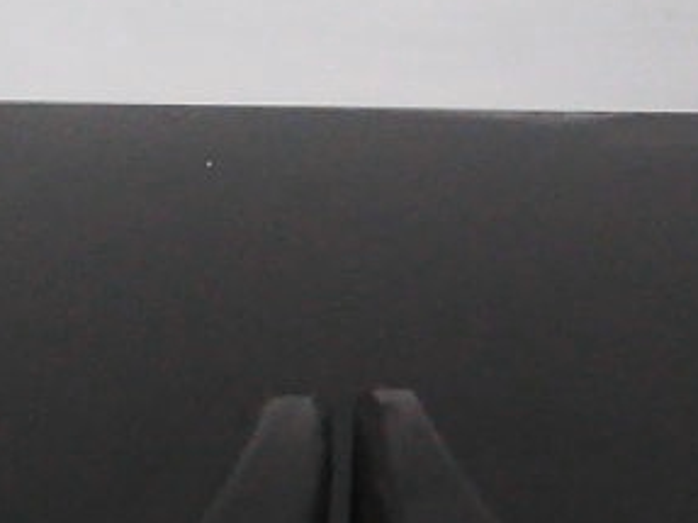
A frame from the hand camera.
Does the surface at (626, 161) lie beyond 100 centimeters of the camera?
No
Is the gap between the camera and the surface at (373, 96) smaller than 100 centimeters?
Yes
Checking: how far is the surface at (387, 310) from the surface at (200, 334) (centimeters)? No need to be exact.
Estimated: 9 centimeters.
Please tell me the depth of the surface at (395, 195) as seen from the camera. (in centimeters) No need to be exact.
Looks like 71 centimeters.
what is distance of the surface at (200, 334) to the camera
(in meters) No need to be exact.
Estimated at 0.55 meters.
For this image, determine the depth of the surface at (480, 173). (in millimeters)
Estimated at 746 millimeters.
